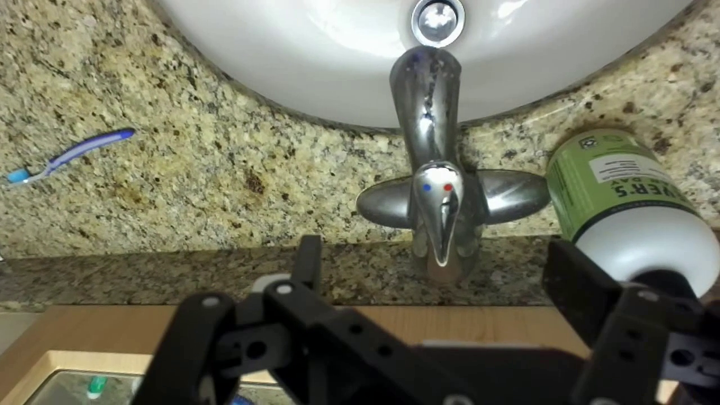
Find out if pixel <657, 167> is farther than 20 cm from the camera
Write 1 for yes and 0 for no. 1
distance from camera to pixel <481, 354> in cm? Digits only. 9.3
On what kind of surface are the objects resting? The objects are resting on a speckled, stone-like countertop.
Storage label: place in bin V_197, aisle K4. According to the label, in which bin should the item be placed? The item should be placed in bin V_197.
From the camera, how far is the basin at pixel <349, 68> in cm? Digits only. 33.7
Measure the straight-line distance from the basin at pixel <349, 68> to pixel <561, 182>. [cm] Digits only. 18.3
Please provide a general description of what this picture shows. The picture shows a metal faucet beside a white sink, with a blue and white toothbrush on one side, a green-labelled bottle on the other, and black gripper parts in the foreground.
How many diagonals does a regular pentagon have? A regular pentagon has five diagonals.
